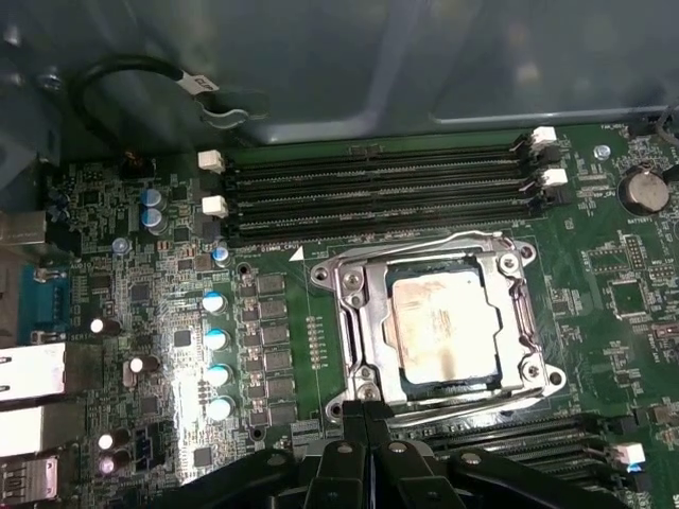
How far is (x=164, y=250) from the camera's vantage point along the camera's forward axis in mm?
178

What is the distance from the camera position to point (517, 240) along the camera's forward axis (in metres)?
0.193

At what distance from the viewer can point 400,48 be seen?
0.477 ft

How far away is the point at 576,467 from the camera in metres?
0.168

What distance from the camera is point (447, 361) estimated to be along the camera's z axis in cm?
16.9

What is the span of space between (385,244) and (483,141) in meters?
0.071

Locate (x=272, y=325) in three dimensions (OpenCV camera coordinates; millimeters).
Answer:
(-26, 27, 170)

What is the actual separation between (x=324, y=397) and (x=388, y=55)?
5.20 inches

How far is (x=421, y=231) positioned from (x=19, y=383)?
0.159 m

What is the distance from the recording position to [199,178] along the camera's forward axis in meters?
0.169

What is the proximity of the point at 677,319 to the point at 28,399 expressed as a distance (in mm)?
263

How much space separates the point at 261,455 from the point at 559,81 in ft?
0.600

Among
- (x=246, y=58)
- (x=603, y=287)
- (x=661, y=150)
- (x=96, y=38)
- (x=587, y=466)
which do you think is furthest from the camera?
(x=661, y=150)

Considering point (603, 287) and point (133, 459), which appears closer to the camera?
point (133, 459)

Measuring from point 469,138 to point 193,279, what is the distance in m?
0.142

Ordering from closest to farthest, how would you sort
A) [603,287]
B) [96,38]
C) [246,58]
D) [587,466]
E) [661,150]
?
[96,38], [246,58], [587,466], [603,287], [661,150]

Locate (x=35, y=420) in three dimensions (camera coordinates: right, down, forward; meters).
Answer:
(-0.097, 0.052, 0.134)

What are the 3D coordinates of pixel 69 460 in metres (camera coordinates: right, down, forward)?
(-0.096, 0.073, 0.150)

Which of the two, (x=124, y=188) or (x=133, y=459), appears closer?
(x=133, y=459)

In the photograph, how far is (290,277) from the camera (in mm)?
180

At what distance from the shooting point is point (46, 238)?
150mm

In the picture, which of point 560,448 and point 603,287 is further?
point 603,287

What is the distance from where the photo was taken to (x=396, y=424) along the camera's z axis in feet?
0.548
